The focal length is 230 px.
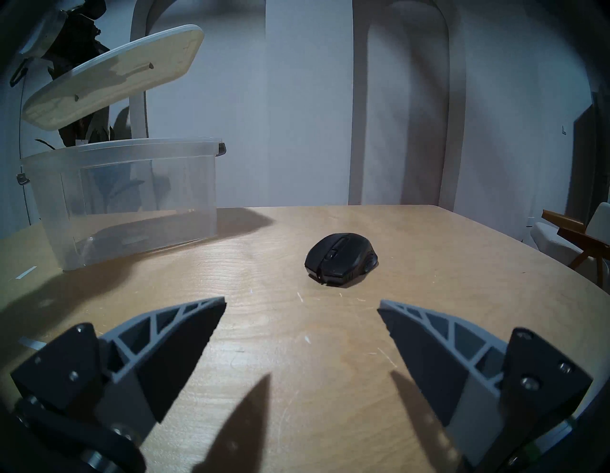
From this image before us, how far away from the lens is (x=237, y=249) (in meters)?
0.347

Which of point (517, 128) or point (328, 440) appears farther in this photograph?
point (517, 128)

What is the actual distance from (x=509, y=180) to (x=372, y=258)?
2017mm

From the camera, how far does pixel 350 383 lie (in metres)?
0.139

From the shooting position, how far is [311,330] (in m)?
0.186

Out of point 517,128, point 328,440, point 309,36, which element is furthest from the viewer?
point 517,128

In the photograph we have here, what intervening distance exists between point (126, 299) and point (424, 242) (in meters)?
0.413

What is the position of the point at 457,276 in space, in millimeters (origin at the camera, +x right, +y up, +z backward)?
(188, -49, -262)

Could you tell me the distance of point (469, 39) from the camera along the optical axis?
3.954 ft

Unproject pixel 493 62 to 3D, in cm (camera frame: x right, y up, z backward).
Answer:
(136.9, 123.5, -126.0)

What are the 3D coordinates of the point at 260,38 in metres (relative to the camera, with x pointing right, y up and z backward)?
(-0.253, 1.220, -1.274)

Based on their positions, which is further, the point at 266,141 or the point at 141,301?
the point at 266,141

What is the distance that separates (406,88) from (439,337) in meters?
1.881

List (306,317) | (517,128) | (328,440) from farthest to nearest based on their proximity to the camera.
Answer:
(517,128)
(306,317)
(328,440)

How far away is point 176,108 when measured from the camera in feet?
4.451

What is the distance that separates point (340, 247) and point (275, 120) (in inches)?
48.43

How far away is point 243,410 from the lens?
0.397ft

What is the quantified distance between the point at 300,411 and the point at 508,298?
0.243m

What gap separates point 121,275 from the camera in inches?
10.42

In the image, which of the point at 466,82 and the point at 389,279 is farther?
the point at 466,82

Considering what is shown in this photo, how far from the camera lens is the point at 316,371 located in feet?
0.487

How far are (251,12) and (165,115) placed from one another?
85.4 centimetres

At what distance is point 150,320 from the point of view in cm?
7.3
